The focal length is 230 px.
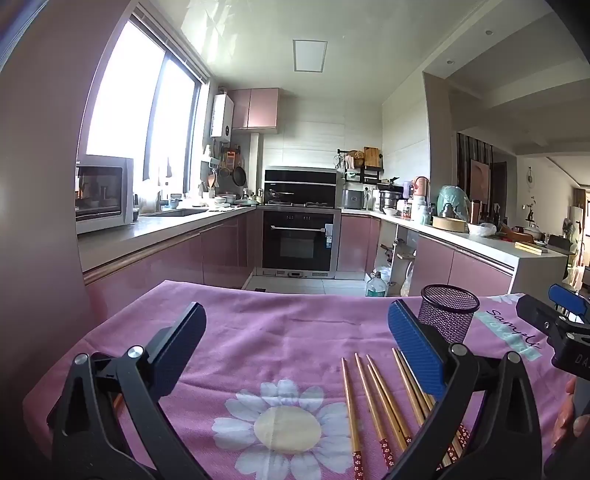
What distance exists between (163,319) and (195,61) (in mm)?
2322

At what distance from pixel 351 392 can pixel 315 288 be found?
2078 mm

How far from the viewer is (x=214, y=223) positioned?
1.21 metres

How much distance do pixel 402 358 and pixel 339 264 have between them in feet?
7.41

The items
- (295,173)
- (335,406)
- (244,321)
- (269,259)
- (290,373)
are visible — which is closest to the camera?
(335,406)

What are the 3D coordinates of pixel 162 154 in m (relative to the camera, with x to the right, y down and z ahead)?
(-1.149, -0.716, 1.607)

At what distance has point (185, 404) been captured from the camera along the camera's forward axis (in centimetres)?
16.4

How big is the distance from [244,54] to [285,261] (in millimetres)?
2217

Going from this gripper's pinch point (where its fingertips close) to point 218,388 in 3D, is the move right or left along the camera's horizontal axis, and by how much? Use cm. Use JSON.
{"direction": "left", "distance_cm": 8.5}

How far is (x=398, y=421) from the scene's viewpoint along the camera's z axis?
15.5 cm

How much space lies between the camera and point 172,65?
133.8 centimetres

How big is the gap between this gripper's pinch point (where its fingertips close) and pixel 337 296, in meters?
0.32

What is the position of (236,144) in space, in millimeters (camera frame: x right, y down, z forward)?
(-778, -1222, 2724)

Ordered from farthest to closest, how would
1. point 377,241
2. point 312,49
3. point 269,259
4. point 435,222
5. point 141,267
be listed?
point 269,259 → point 377,241 → point 312,49 → point 435,222 → point 141,267

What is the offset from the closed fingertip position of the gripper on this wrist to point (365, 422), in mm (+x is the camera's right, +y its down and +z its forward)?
(68, 147, 31)

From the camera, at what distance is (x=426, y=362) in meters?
0.06

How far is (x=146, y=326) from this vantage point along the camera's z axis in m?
0.28

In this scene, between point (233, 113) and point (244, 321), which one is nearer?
point (244, 321)

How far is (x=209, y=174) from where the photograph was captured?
2236mm

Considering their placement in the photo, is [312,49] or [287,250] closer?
[312,49]

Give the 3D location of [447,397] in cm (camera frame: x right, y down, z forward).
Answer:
(4.2, 4.4, 4.0)

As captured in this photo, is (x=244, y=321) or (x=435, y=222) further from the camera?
(x=435, y=222)

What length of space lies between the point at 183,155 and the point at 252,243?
1176 millimetres

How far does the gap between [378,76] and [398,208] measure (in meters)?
1.45

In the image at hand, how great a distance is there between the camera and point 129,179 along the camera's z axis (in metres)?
0.61

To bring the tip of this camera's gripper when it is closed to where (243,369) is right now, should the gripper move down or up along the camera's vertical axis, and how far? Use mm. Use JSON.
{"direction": "down", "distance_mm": 122}

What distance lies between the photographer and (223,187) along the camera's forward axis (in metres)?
2.60
